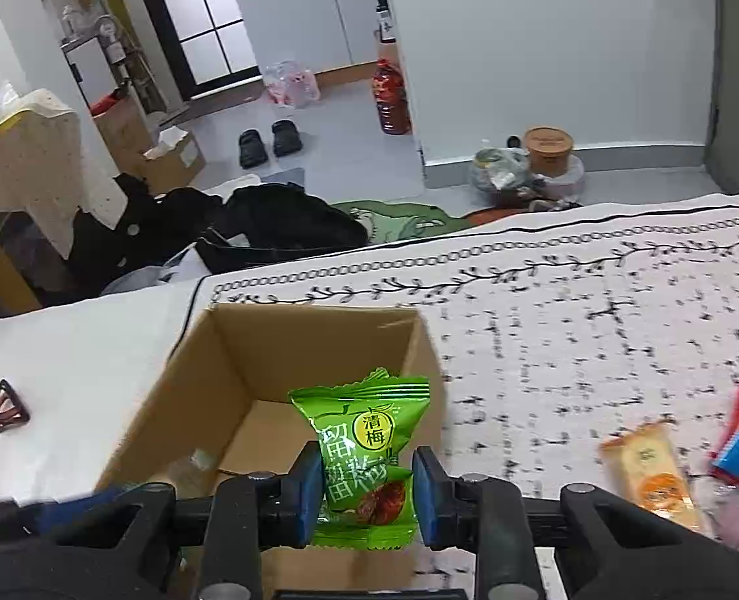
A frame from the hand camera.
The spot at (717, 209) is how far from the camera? ~396 millimeters
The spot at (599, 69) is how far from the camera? ~1120 millimeters
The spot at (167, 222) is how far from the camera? ~1360 millimeters
